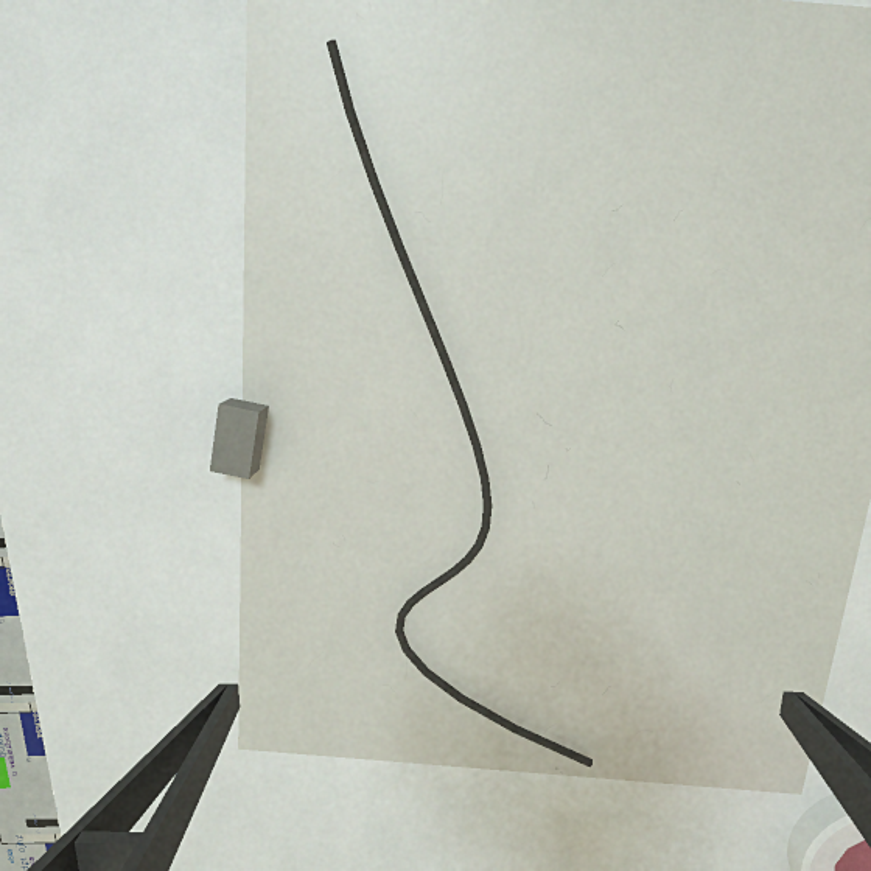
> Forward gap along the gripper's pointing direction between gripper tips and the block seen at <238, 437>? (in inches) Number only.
9.9
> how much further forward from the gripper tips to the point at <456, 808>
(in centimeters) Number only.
26.1
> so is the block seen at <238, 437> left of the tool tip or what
Yes.
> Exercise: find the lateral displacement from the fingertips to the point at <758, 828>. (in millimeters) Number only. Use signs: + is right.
196
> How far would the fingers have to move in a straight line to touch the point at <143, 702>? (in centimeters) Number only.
39.1
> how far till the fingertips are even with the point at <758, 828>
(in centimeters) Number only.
26.0
